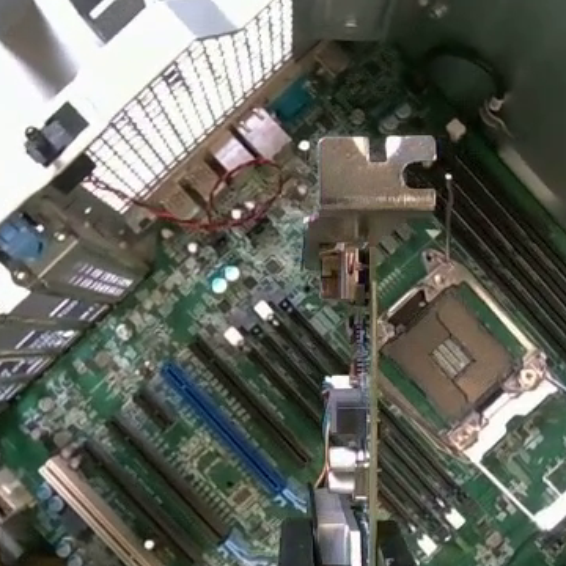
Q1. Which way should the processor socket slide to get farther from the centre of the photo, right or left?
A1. right

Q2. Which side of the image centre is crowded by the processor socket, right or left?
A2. right

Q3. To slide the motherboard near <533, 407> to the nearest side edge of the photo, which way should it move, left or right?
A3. right

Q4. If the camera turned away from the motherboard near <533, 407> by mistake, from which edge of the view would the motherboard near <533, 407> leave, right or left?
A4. right

